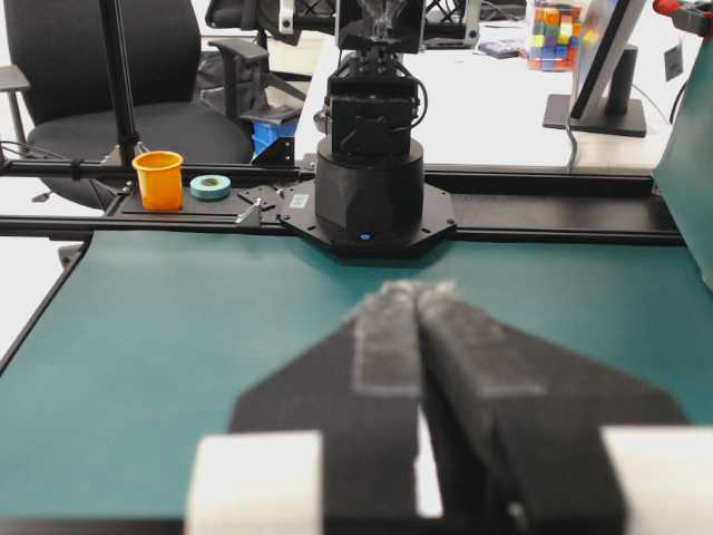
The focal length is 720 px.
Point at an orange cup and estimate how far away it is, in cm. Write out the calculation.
Position in the image: (159, 180)
Edges: (138, 181), (182, 181)
Size in pixels = 182 − 138 = 44 px
Actual size ≈ 4.8 cm
Distance from the camera = focal length × actual size ÷ size in pixels = 720 × 4.8 ÷ 44 = 78.5 cm
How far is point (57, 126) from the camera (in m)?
1.870
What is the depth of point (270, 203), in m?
0.841
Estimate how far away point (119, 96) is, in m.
0.909
